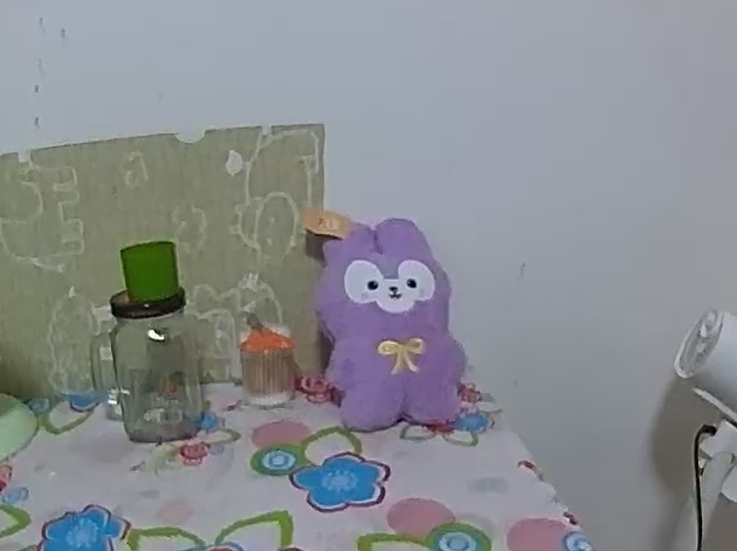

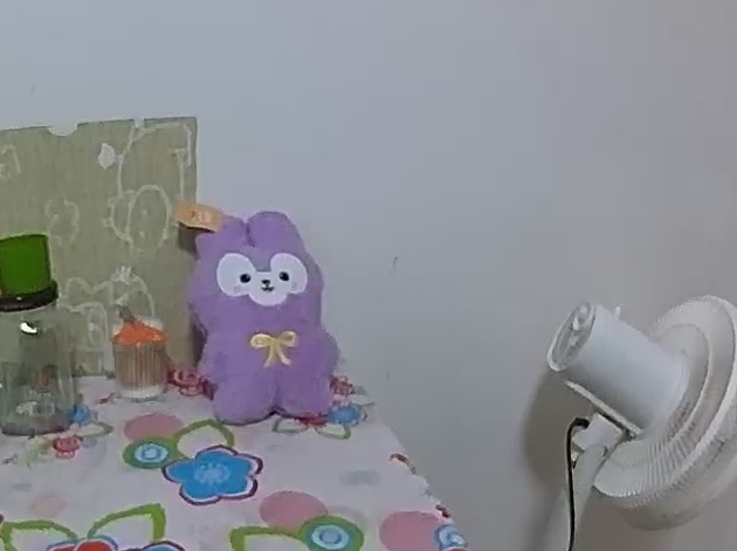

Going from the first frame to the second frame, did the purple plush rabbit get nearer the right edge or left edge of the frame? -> left edge
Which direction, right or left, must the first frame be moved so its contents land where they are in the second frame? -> left
